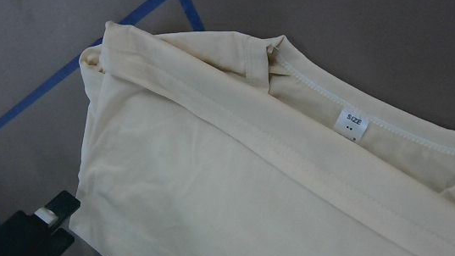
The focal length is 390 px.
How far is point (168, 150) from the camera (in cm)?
35.0
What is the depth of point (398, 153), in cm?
26.3
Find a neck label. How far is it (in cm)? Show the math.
Position in the image: (350, 123)
Edges: (337, 118), (365, 132)
Span in the image = √((365 − 337)² + (132 − 118)²) = 31 px
Physical span ≈ 2.1 cm
Depth = focal length × physical span / span in the image = 390 × 2.1 / 31 = 26.4 cm
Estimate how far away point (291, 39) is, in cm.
28.1
